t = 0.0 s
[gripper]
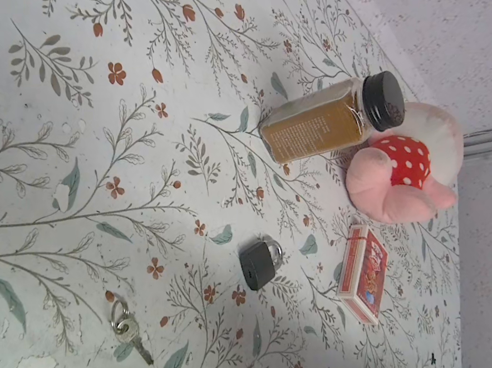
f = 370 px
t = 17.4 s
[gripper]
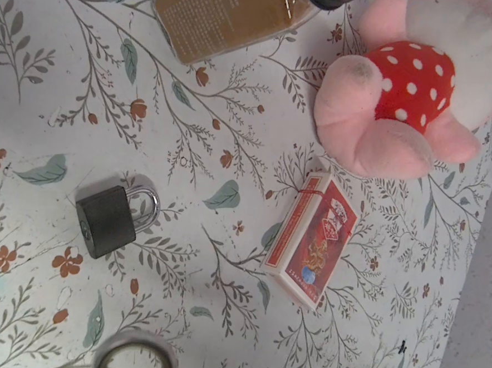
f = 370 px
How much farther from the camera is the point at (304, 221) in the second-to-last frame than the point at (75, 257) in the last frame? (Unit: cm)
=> 23.1 centimeters.
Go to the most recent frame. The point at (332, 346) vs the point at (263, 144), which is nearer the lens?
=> The point at (263, 144).
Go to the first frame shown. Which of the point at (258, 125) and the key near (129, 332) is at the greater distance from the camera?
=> The point at (258, 125).
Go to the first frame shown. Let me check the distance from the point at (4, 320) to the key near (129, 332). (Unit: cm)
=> About 8.3 centimeters.
